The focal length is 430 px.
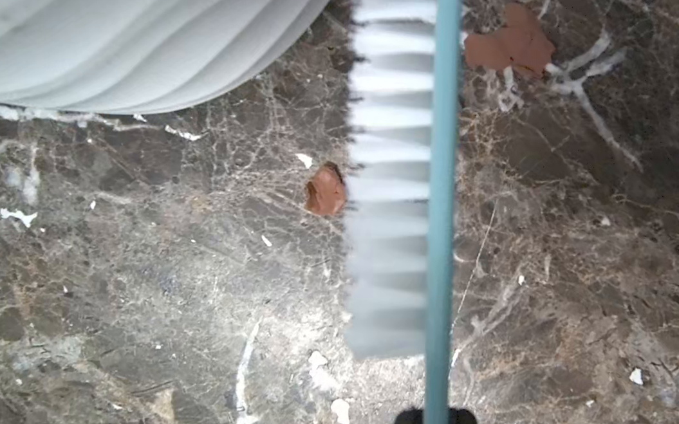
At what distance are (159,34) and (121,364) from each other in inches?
6.67

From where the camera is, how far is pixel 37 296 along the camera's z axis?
0.25 meters

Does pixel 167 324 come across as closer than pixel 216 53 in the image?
No

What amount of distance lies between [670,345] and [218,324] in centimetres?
21.0

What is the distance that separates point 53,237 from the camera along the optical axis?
241 millimetres

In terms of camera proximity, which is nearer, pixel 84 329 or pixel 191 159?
pixel 191 159

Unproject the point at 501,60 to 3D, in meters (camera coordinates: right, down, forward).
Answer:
(0.071, -0.062, 0.176)

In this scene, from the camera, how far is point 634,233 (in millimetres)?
173

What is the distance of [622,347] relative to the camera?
18.0 cm

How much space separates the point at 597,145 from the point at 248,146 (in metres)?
0.16

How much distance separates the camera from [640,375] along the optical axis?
0.590ft

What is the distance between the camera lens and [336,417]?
21.8cm

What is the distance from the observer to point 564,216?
7.07 inches

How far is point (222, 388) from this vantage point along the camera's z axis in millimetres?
230

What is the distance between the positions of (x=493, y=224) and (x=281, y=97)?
0.11 metres

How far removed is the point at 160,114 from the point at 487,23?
0.15 metres

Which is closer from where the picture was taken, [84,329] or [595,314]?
[595,314]

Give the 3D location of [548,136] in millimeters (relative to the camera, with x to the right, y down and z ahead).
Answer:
(93, -31, 177)

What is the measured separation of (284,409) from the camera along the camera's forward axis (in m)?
0.22

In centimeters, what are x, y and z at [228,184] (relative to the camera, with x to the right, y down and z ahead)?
(-4.9, -1.3, 21.6)

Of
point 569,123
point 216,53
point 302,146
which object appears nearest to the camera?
point 216,53

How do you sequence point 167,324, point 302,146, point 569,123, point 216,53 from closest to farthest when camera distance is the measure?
point 216,53, point 569,123, point 302,146, point 167,324

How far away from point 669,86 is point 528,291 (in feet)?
0.34
